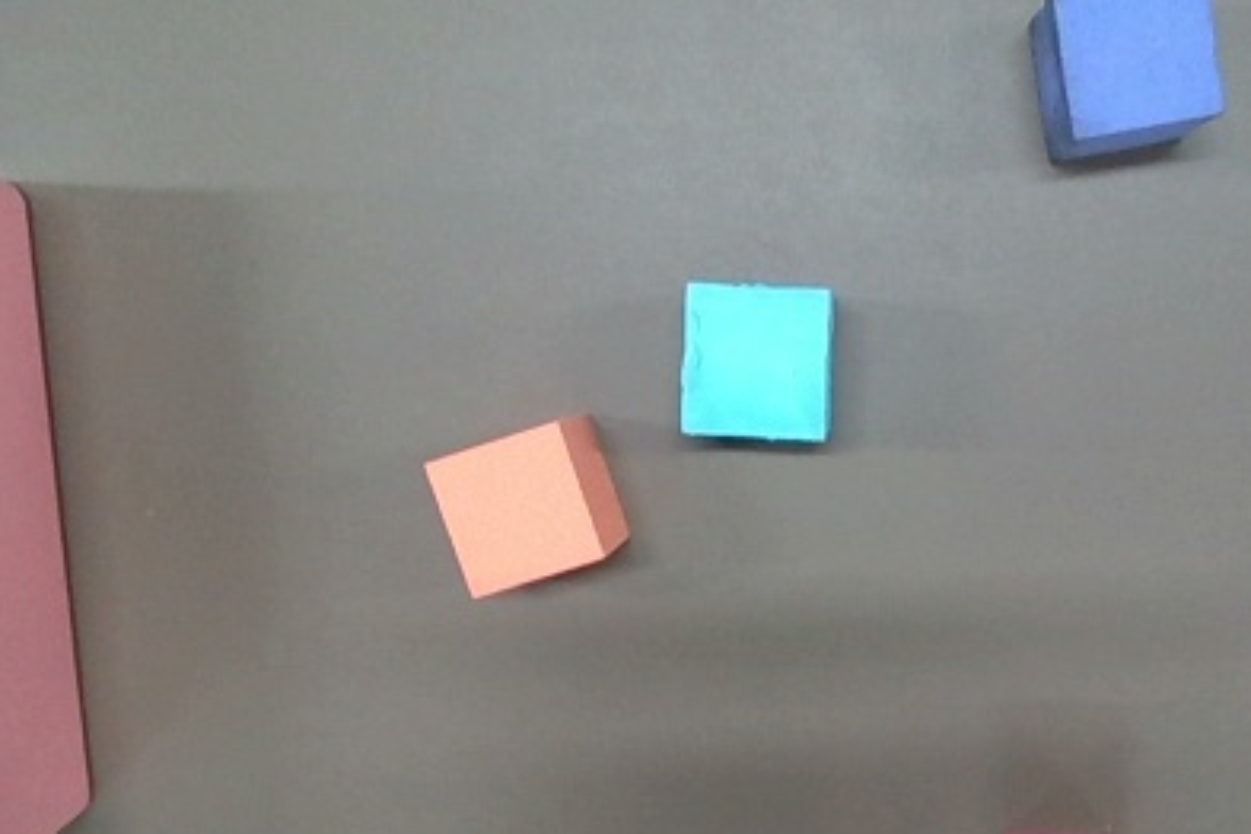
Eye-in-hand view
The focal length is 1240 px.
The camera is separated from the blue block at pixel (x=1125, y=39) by 46.8 cm.
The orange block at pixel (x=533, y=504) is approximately 7.2 cm in width.
